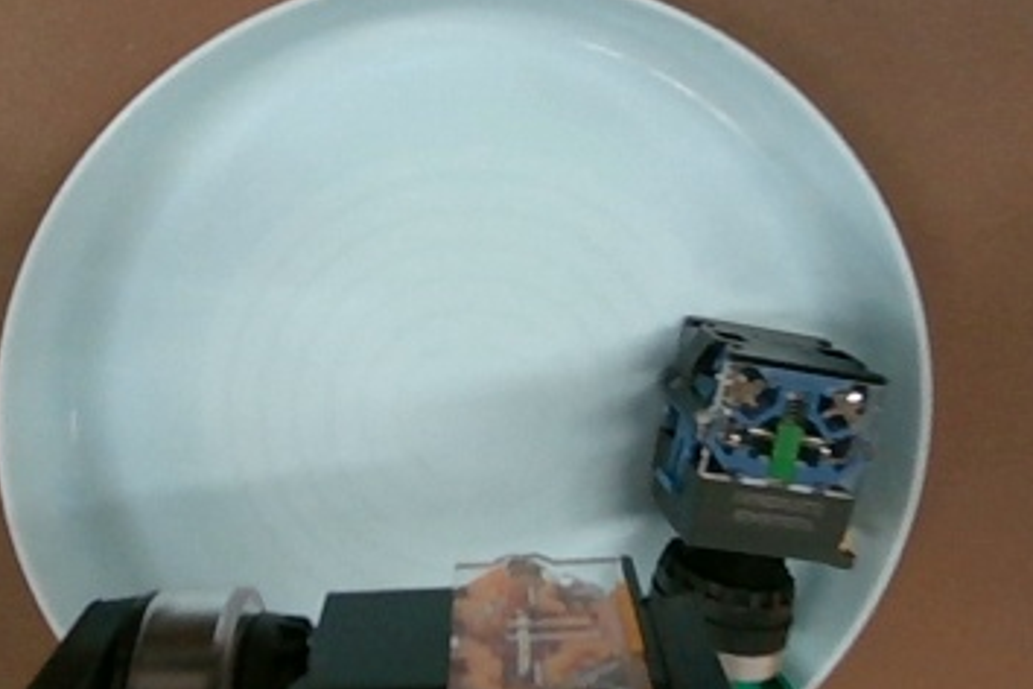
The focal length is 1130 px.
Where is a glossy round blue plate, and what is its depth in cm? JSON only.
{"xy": [374, 296], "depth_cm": 23.4}
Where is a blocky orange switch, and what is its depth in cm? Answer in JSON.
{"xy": [532, 675], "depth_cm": 12.8}
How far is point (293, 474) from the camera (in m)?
0.24
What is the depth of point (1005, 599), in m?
0.26
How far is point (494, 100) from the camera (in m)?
0.23
